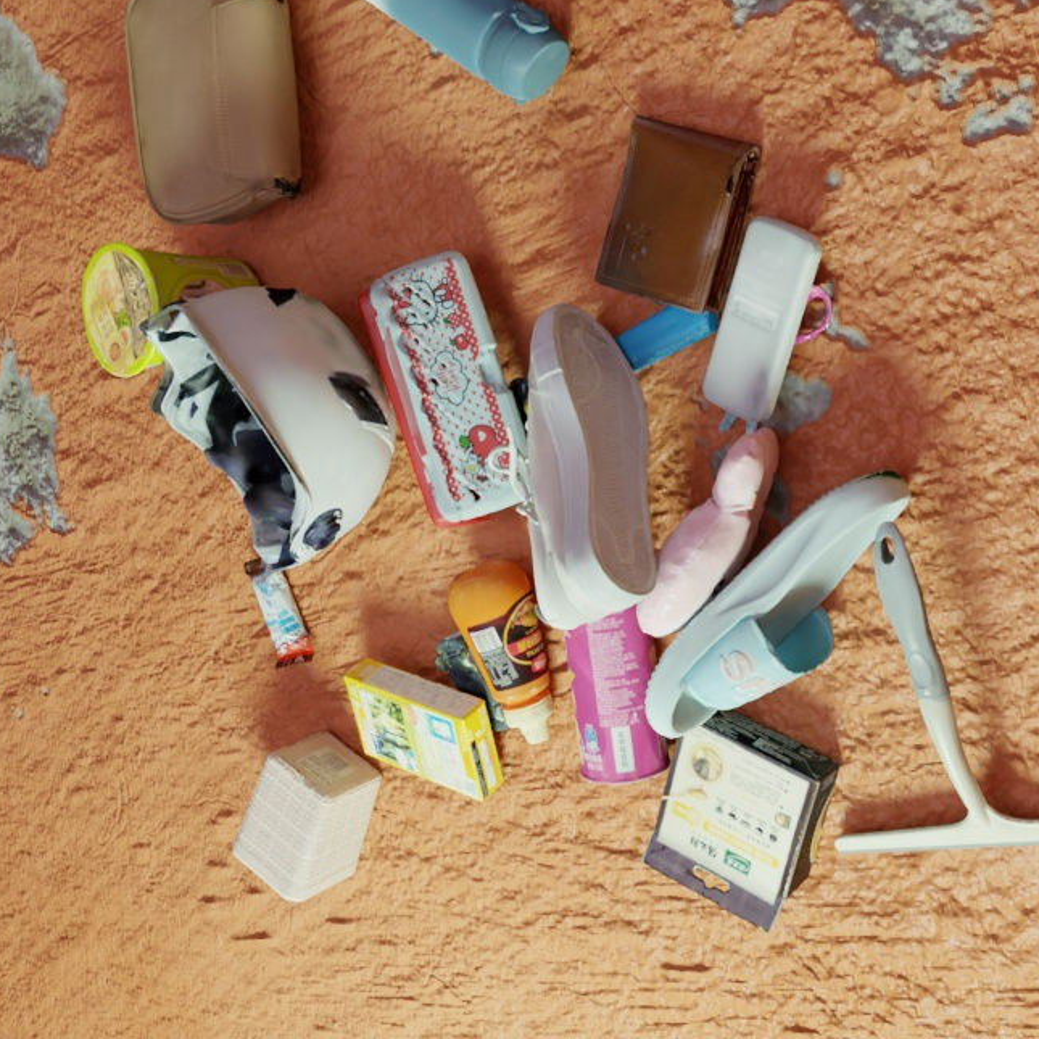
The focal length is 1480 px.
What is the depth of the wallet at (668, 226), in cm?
103.0
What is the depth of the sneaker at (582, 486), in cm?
103.3
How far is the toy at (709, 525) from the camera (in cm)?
101.5
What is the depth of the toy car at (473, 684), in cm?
121.1
